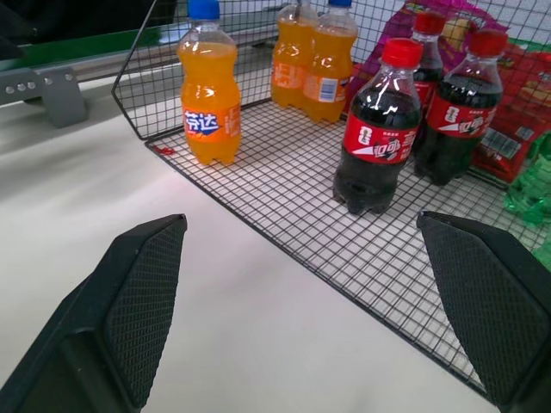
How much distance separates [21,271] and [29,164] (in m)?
0.156

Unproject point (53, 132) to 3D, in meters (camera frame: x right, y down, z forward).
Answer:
(-0.268, -0.089, 0.412)

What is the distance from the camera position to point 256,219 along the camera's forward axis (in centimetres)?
32.0

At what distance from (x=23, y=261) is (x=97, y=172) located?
125mm

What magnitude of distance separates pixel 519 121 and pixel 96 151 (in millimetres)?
497

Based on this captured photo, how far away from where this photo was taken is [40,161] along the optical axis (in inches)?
14.37

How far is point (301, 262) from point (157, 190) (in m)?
0.165

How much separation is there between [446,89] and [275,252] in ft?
0.755

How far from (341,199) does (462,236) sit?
0.279 m

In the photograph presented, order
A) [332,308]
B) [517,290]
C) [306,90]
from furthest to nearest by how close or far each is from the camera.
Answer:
[306,90], [332,308], [517,290]

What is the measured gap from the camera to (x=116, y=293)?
0.062 m

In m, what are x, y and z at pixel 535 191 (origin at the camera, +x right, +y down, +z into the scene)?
(0.257, -0.013, 0.328)

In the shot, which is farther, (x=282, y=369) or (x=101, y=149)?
(x=101, y=149)

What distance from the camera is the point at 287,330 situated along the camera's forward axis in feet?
0.773

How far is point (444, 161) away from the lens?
0.364 meters

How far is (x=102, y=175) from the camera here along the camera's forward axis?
1.163 ft

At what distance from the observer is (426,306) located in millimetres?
260

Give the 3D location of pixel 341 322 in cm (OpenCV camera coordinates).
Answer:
(5.0, 8.5, 24.4)

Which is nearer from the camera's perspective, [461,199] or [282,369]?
[282,369]

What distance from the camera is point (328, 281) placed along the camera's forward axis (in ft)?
0.893

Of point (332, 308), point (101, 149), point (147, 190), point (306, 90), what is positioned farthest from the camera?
point (306, 90)

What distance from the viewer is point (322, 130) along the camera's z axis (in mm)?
465

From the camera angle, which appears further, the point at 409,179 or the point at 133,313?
the point at 409,179
